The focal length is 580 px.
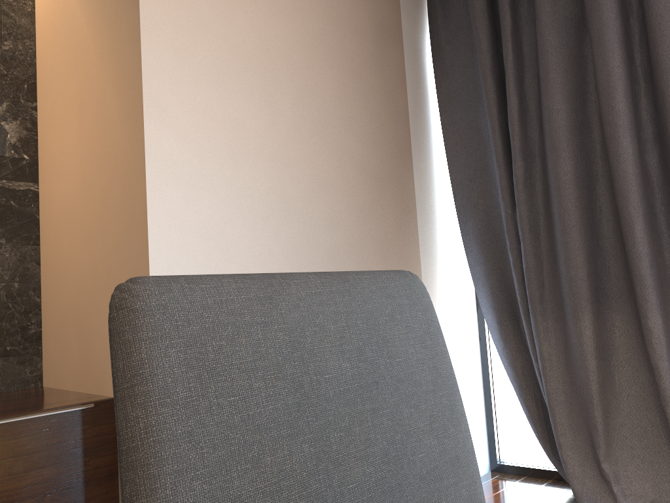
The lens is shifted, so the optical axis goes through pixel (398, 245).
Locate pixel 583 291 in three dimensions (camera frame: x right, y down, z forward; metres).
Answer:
(0.76, 0.19, 2.37)

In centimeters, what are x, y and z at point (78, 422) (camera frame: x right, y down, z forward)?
(-95, 52, 171)

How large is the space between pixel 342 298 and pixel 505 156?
2263 mm

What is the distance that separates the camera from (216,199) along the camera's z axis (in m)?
1.85

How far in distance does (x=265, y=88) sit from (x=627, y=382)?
5.90ft

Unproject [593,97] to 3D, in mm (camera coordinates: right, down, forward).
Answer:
(855, -648, 2525)

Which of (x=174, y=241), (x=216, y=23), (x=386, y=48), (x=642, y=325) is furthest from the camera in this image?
(x=386, y=48)

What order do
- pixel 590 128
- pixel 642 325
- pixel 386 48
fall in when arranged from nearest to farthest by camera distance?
1. pixel 642 325
2. pixel 590 128
3. pixel 386 48

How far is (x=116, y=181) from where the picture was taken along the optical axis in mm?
1810

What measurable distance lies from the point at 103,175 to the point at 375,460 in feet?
5.57

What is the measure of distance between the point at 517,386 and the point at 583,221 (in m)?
0.85

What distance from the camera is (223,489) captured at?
1.40 ft

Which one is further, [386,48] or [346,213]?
[386,48]

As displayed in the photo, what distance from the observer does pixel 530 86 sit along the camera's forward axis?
2693mm

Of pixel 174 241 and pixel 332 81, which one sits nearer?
pixel 174 241

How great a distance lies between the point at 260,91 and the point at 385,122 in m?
0.71

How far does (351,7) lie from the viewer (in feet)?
8.24

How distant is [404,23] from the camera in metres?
2.82

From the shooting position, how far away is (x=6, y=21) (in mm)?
2314

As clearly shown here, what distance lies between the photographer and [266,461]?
457 mm

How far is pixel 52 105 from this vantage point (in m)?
2.24

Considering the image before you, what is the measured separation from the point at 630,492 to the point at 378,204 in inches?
59.1

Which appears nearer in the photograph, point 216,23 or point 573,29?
point 216,23
